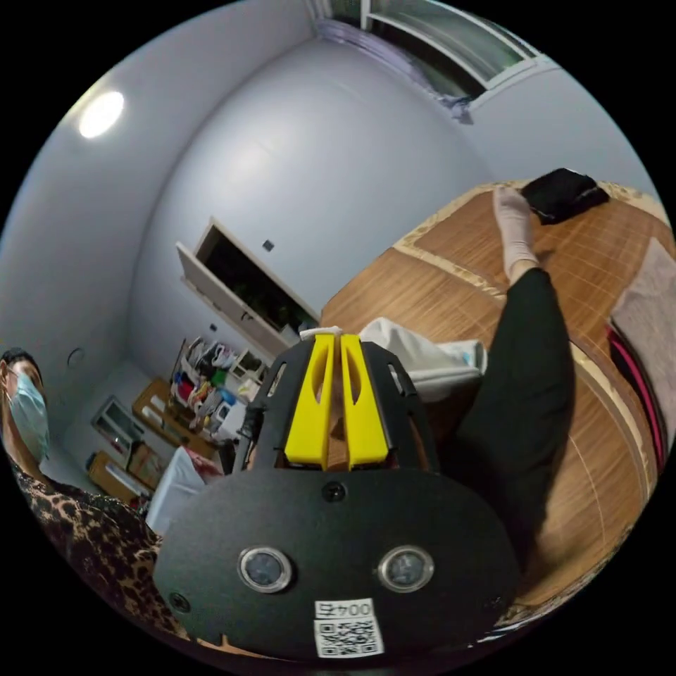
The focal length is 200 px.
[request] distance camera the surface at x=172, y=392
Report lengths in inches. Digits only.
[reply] 121.7
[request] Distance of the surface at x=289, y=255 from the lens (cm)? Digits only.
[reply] 224.6
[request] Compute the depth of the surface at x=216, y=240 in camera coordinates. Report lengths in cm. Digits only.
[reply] 232.5
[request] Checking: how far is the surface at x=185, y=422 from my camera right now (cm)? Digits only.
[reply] 317.1
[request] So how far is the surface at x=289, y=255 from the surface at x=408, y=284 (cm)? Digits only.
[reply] 183.9
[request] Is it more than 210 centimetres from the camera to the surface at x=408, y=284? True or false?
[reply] false
